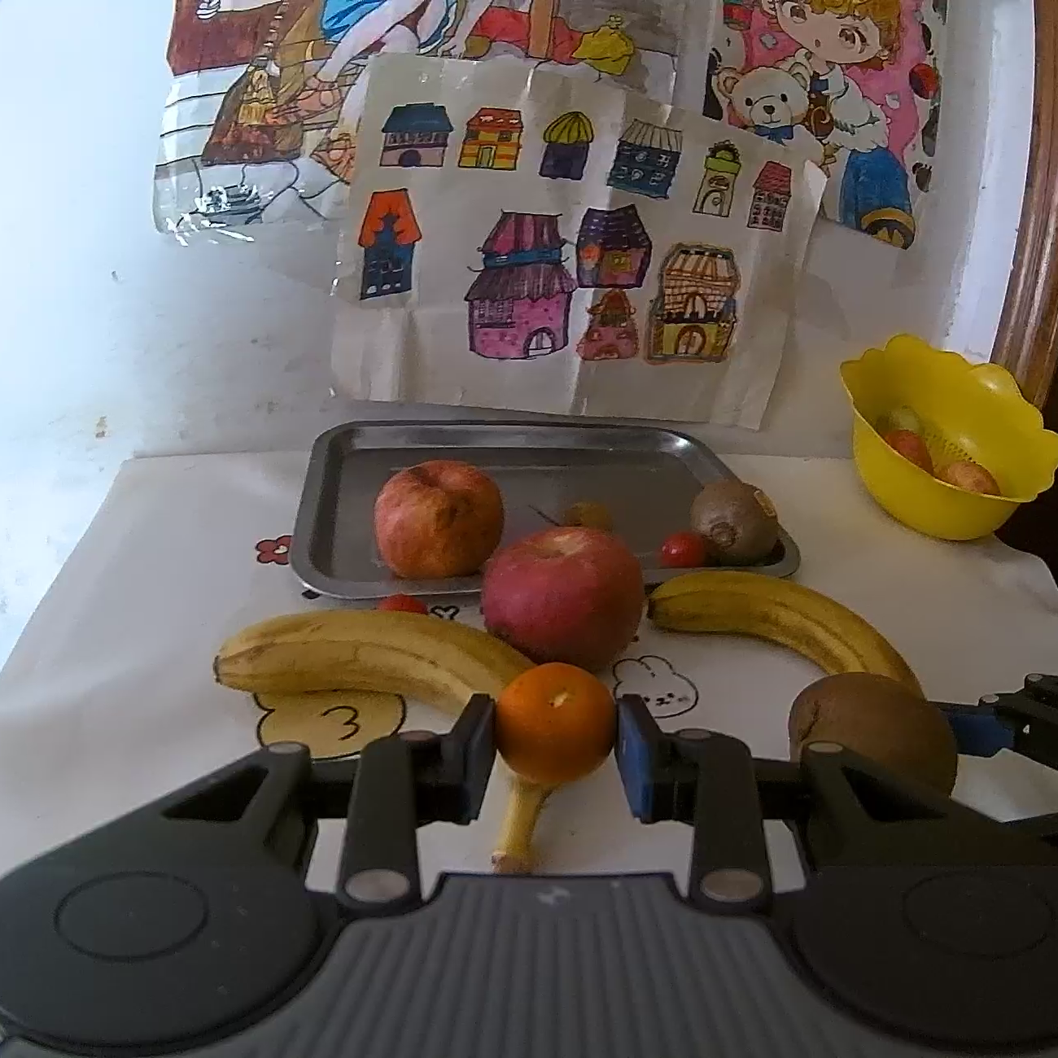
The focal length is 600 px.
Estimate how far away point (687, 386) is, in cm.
48.6
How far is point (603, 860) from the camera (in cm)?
19.3
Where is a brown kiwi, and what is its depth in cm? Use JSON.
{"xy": [867, 714], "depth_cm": 17.0}
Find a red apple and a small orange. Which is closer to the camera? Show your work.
Red apple: pixel (560, 592), depth ≈ 23.8 cm
Small orange: pixel (556, 718), depth ≈ 14.0 cm
Compare the depths: 14.0 < 23.8
Closer: small orange
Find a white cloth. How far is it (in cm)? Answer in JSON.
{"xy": [103, 710], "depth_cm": 20.2}
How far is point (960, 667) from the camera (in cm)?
30.6
